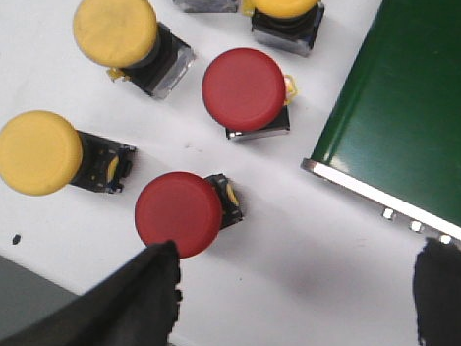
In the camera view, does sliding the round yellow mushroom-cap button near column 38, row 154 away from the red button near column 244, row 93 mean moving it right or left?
left
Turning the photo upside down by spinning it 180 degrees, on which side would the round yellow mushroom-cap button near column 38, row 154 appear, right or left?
right
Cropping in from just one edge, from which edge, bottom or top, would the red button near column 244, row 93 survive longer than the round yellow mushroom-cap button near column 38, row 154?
bottom
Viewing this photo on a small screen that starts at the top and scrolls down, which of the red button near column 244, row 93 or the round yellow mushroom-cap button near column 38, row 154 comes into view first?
the red button
